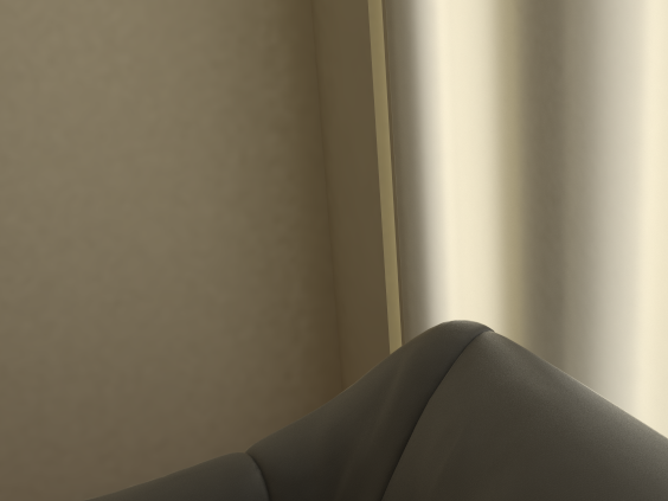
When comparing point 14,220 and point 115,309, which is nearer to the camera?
point 14,220

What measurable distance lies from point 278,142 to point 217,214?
229 mm

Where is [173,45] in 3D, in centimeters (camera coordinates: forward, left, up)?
(235, 36, 46)

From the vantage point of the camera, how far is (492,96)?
1671mm

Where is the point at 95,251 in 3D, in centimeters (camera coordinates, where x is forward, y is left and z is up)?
(244, 56, 0)

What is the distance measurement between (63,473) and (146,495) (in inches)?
45.9

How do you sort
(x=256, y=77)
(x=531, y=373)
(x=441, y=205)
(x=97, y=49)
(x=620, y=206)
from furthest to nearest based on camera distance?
(x=256, y=77)
(x=97, y=49)
(x=441, y=205)
(x=620, y=206)
(x=531, y=373)

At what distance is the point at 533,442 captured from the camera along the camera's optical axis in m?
1.16

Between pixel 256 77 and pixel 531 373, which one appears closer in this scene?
pixel 531 373

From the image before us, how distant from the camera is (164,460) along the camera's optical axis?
8.81ft

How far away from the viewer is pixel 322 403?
2801 mm

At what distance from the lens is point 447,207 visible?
6.28 ft

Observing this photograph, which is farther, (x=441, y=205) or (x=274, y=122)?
(x=274, y=122)

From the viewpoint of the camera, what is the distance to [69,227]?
2397 mm

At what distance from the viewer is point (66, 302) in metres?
2.45

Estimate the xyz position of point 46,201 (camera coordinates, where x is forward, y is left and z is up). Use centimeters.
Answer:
(236, 65, 11)

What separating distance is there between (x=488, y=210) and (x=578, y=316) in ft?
0.91

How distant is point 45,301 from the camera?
95.8 inches

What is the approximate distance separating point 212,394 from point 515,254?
1.20 metres

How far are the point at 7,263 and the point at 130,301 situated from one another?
1.01 ft

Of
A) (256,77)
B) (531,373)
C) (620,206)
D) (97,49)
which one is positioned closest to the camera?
(531,373)

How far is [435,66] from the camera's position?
1.84m

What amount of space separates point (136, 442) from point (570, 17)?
5.47 ft
